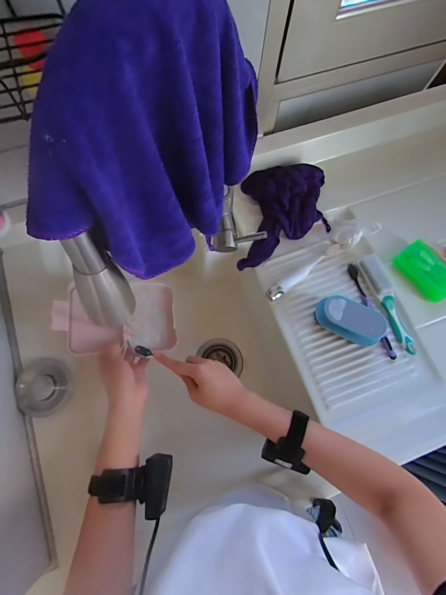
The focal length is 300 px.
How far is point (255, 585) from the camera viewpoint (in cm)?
22.7

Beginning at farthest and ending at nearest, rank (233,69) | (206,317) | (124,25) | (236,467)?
(206,317) → (236,467) → (233,69) → (124,25)

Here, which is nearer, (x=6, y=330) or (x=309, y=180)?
(x=6, y=330)

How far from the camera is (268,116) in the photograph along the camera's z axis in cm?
52.7

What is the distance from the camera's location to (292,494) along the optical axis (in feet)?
1.440

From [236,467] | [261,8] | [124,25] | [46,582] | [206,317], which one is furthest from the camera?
[206,317]

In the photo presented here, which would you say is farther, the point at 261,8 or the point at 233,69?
the point at 261,8

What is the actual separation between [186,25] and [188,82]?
0.032 m

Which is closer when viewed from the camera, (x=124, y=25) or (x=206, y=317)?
(x=124, y=25)

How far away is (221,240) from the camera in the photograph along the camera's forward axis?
495 millimetres

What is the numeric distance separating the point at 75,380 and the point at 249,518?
33.3cm

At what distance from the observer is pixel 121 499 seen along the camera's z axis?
1.199ft

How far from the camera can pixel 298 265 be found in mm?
561

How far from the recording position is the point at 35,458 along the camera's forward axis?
17.36 inches

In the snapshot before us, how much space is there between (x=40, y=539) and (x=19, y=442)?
0.132 metres

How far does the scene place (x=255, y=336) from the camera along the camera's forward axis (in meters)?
0.679

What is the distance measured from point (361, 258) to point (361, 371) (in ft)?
0.687

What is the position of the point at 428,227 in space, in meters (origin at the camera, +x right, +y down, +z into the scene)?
(0.423, -0.143, 0.608)

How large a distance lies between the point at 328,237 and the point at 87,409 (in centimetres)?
53.8

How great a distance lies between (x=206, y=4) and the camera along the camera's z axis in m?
0.182

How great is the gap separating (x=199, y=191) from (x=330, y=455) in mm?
364

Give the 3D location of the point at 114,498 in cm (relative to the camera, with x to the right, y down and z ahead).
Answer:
(-13.3, 24.7, 36.3)

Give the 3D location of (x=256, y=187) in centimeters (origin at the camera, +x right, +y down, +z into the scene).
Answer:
(6.4, -20.9, 56.5)
